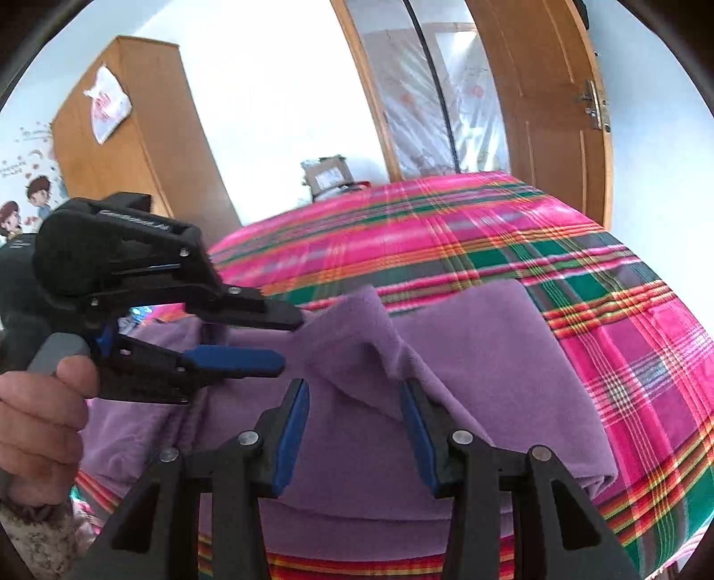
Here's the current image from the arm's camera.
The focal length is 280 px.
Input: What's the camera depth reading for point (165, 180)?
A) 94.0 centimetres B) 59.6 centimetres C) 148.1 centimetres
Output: A
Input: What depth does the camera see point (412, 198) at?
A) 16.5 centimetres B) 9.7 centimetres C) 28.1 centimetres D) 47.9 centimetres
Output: D
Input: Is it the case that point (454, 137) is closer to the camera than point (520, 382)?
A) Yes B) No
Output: B
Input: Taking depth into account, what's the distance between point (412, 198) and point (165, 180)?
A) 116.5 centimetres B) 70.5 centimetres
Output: A
